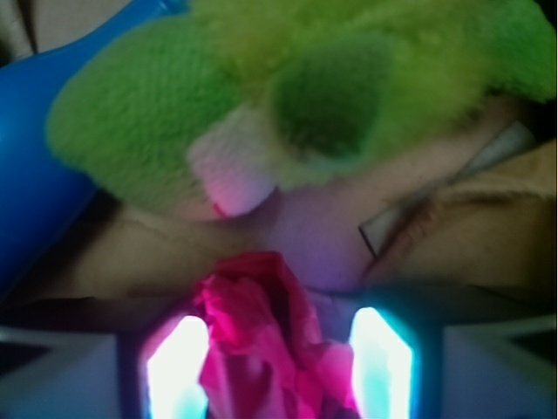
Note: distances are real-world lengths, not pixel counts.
As the crow flies, point (343, 188) to point (108, 244) is 2.4 inches.
Along the camera's viewing axis, point (316, 280) is 2.9 inches out.
Point (132, 254) appears at a camera distance of 2.9 inches.
The distance from the camera to point (108, 244) is 2.9 inches.
The estimated depth of point (23, 292) from the camera is 2.9 inches.
